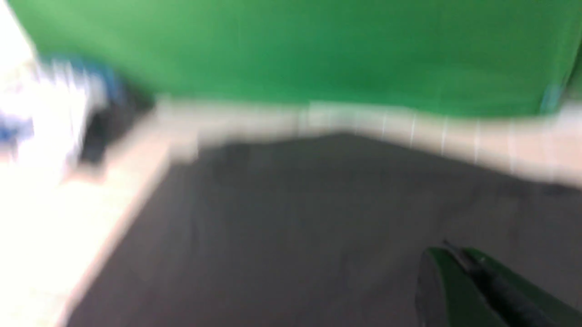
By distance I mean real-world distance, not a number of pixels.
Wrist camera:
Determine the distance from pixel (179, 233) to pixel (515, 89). Around 54.1 centimeters.
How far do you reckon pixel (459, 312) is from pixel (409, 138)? My estimate is 59.4 centimeters.
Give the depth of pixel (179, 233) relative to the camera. Depth: 57.4 centimeters.
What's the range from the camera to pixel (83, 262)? Close to 56.1 centimeters.
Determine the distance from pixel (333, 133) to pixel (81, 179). 42.3 centimeters or so.
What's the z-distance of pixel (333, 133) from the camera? Depth: 68.1 centimeters.
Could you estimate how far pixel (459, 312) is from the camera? The depth is 8.3 centimeters.
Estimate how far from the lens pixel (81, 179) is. Around 68.5 centimeters.
